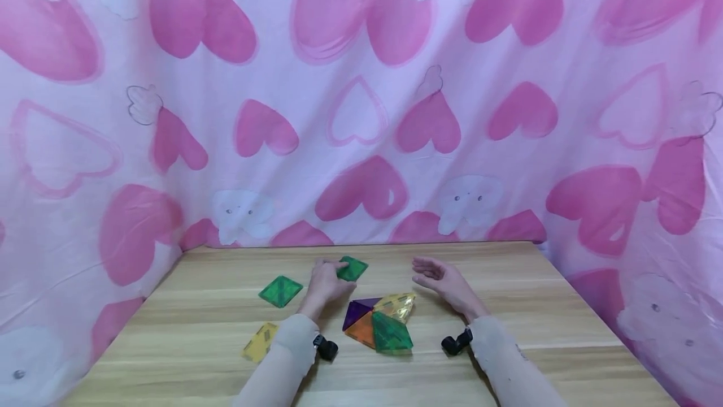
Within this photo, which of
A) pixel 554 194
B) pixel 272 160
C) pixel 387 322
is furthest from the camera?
pixel 554 194

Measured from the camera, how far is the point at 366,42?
51.1cm

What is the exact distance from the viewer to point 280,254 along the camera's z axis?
74.6cm

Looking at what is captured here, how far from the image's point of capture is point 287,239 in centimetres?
74.7

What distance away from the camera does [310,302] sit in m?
0.492

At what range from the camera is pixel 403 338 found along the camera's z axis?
1.608 feet

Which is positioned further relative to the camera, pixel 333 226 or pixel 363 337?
pixel 333 226

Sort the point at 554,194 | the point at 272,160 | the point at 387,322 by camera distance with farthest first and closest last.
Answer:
the point at 554,194, the point at 272,160, the point at 387,322

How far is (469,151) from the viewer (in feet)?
2.111

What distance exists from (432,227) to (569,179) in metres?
0.353

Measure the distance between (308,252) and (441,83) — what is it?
22.98 inches

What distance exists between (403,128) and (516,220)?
44.2 centimetres

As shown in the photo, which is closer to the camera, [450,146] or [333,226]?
[450,146]

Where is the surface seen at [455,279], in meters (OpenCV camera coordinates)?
(0.207, 0.185, 0.572)

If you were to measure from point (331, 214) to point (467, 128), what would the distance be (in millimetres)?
410

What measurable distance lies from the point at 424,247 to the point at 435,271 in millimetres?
111

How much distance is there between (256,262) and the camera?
2.341ft

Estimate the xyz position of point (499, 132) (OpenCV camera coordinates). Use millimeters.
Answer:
(329, -183, 621)

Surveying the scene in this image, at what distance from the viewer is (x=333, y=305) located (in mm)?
579

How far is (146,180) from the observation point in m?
0.548

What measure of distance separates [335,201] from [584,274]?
641mm

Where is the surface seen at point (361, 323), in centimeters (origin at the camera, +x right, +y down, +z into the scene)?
(0.2, 27.1, 52.9)

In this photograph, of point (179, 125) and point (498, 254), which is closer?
point (179, 125)
